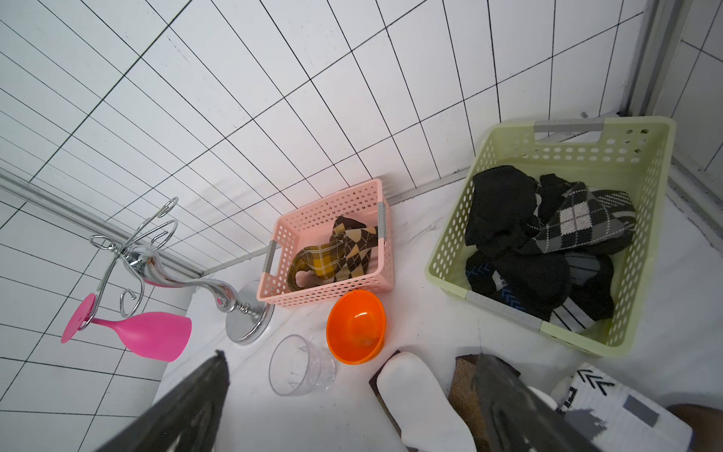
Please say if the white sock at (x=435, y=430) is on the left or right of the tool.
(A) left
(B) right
B
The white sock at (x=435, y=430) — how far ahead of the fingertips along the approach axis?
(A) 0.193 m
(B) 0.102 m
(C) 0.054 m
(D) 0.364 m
B
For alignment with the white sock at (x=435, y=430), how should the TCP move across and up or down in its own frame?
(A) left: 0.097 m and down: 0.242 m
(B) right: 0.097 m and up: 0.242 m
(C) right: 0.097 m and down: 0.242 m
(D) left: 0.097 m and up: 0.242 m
C
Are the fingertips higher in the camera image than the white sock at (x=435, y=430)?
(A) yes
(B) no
A
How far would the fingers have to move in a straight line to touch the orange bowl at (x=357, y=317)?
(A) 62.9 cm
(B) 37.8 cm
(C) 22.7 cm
B
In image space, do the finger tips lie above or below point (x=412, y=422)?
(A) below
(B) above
B
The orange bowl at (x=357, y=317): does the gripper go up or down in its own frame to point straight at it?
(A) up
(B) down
B
